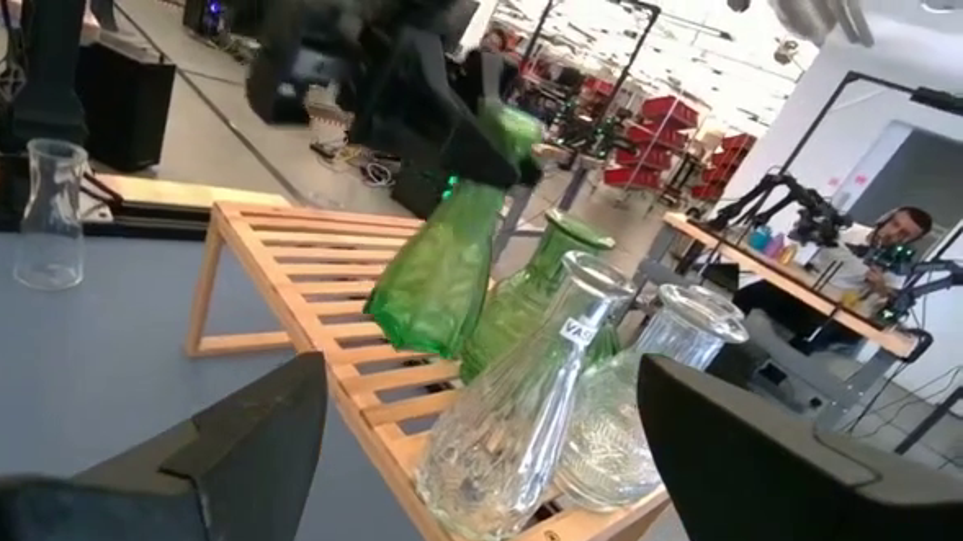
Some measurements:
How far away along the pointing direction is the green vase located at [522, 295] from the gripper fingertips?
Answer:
21.6cm
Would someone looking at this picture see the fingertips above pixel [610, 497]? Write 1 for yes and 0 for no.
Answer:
1
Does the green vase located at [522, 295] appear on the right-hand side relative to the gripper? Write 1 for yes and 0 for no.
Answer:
1
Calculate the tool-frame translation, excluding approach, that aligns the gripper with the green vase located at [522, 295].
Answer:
right: 4.1cm / down: 6.5cm
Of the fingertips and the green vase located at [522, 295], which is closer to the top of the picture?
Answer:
the green vase located at [522, 295]
